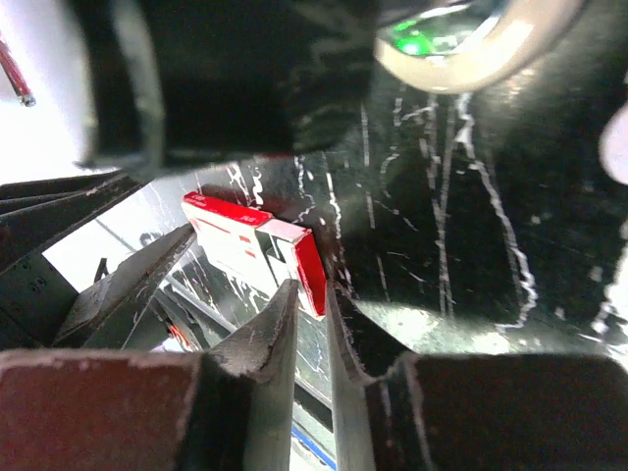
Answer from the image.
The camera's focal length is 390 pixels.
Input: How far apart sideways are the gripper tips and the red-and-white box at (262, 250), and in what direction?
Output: About 2.0 centimetres to the left.
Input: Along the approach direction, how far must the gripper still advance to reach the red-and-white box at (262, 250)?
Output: Roughly 1.5 centimetres.
